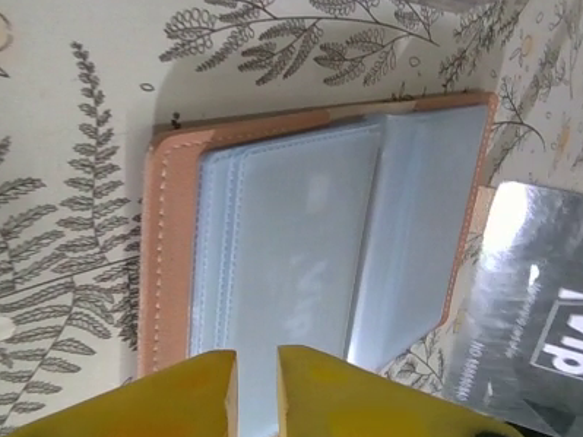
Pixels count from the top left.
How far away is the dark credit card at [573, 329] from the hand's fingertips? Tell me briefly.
From the end effector fingertips to the dark credit card at [573, 329] it is 112 millimeters.

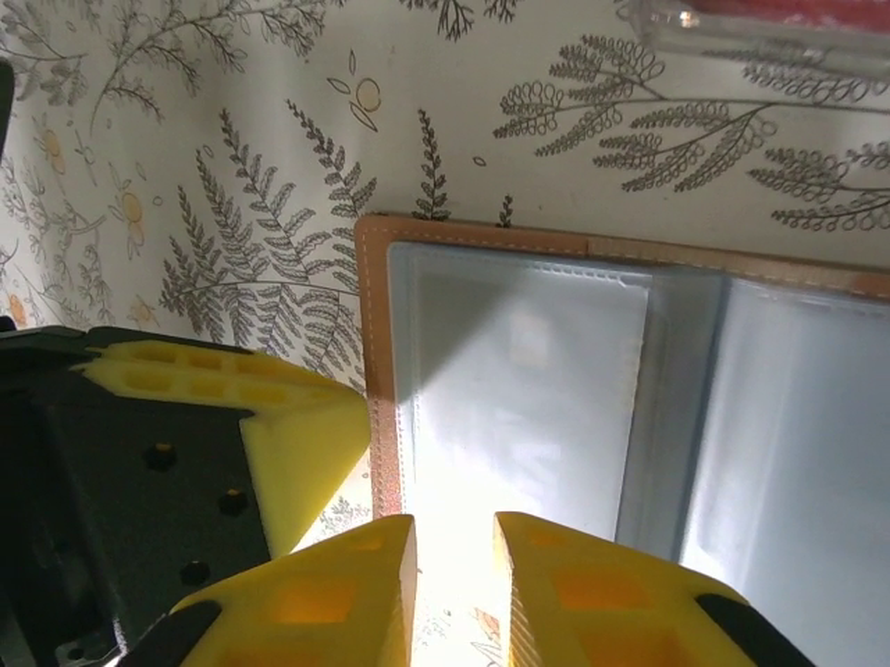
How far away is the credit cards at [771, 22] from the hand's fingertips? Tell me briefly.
From the end effector fingertips to the credit cards at [771, 22] it is 96 millimeters.

